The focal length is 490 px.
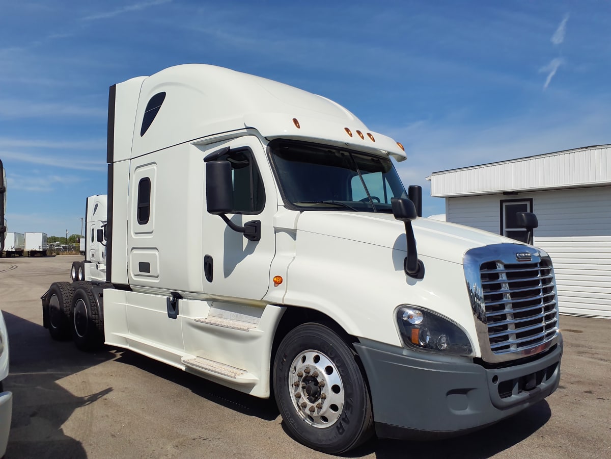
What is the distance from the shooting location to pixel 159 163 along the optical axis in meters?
5.67

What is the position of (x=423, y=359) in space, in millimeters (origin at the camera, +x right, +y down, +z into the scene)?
(795, 873, 3301)

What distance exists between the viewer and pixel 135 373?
20.5 feet

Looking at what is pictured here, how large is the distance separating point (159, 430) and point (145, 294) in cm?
195

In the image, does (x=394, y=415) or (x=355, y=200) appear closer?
(x=394, y=415)

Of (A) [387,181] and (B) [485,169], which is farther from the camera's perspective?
(B) [485,169]

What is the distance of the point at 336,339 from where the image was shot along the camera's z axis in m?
3.78

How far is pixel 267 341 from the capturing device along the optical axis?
14.0ft

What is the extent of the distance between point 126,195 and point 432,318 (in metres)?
4.42

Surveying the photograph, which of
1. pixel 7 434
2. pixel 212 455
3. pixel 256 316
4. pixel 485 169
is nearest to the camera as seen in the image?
pixel 7 434

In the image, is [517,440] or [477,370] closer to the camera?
[477,370]

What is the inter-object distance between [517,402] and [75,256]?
220 ft

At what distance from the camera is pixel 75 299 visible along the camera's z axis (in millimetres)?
7453

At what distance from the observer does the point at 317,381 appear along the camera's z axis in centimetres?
388

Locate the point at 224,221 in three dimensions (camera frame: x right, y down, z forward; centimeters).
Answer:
(-77, -8, 468)

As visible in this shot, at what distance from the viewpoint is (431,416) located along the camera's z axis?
330cm

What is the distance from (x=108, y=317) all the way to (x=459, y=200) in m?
10.3

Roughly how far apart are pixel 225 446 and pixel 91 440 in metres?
1.17

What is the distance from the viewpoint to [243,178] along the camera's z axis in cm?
461

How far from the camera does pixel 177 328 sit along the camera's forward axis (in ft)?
17.3

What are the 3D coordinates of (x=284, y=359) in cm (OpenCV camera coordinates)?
(-17, 110, 414)

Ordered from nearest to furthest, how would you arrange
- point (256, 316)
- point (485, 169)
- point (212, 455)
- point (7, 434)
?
point (7, 434) → point (212, 455) → point (256, 316) → point (485, 169)

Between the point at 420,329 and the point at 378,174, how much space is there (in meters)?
2.19
